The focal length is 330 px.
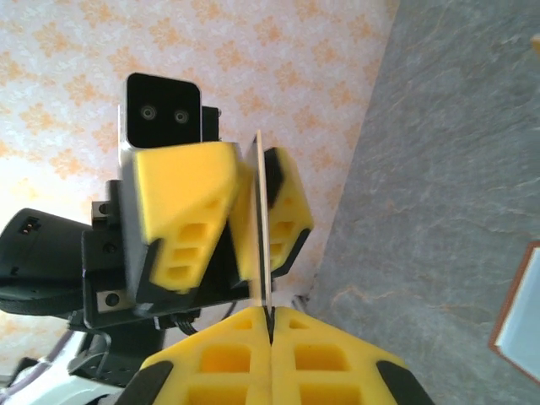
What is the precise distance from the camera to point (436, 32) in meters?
0.482

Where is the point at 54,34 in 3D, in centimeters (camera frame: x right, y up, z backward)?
(-39.1, 29.5, -58.3)

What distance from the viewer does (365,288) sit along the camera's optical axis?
0.511m

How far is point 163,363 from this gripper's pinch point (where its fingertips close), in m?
0.038

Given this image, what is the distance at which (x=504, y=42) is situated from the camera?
1.186 ft

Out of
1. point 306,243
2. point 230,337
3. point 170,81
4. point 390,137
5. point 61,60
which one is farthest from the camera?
point 306,243

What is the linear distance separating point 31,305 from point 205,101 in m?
0.517

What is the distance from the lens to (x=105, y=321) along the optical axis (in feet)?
0.480

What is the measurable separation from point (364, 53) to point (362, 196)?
331 mm

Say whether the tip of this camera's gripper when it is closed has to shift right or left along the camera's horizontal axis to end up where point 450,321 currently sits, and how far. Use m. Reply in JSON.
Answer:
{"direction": "right", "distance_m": 0.188}

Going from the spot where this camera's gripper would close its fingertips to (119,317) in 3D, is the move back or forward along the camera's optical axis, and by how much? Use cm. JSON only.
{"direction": "forward", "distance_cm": 5.7}

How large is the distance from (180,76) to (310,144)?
299 millimetres

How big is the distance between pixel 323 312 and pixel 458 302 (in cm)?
31.5

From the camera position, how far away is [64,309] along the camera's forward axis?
219 millimetres

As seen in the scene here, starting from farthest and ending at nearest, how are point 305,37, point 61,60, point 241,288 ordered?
point 305,37 > point 61,60 > point 241,288

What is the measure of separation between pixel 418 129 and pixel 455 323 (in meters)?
0.265

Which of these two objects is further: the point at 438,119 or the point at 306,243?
the point at 306,243

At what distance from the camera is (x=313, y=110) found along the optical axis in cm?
70.4

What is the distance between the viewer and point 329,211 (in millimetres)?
752

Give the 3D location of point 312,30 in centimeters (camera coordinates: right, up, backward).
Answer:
(8.0, 34.7, -67.3)

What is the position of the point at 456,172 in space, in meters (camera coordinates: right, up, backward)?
(0.215, 0.032, -0.385)

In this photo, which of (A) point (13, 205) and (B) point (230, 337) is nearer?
(B) point (230, 337)

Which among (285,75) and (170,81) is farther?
(285,75)

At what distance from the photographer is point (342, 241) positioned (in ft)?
2.016

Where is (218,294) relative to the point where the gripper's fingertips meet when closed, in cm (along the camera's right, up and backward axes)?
(-2.7, -1.1, -6.7)

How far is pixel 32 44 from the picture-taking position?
0.579 meters

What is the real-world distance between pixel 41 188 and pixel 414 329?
2.228ft
